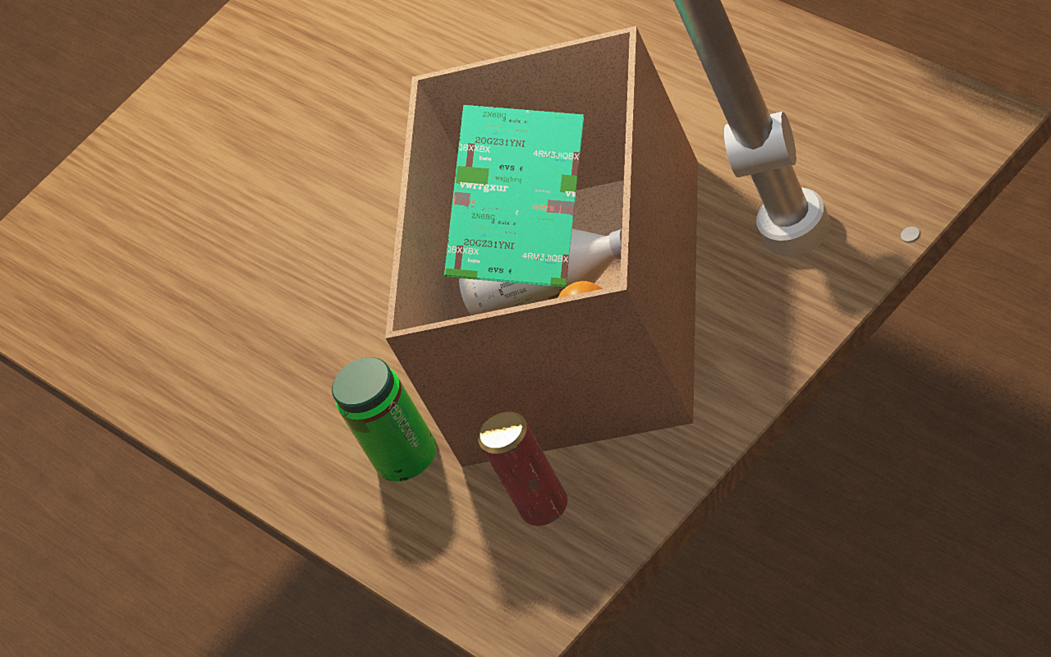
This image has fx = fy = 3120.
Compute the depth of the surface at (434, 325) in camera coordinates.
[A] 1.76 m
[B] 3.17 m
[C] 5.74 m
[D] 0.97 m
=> B
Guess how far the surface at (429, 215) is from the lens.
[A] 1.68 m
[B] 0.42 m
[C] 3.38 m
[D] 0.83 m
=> C
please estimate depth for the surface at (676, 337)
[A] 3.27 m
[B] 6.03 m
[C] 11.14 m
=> A
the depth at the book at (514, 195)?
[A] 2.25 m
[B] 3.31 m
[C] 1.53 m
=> B
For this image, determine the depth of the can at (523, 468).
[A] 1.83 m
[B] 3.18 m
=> B
